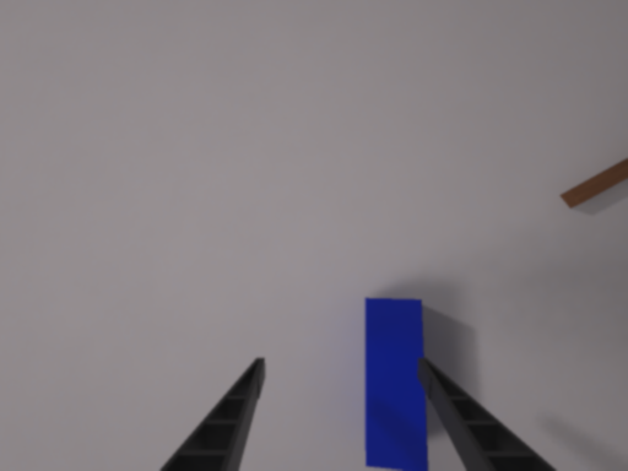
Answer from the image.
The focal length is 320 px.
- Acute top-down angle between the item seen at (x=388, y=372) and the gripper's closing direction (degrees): 88 degrees
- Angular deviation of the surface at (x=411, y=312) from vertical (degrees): 90 degrees
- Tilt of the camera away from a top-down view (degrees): 15 degrees
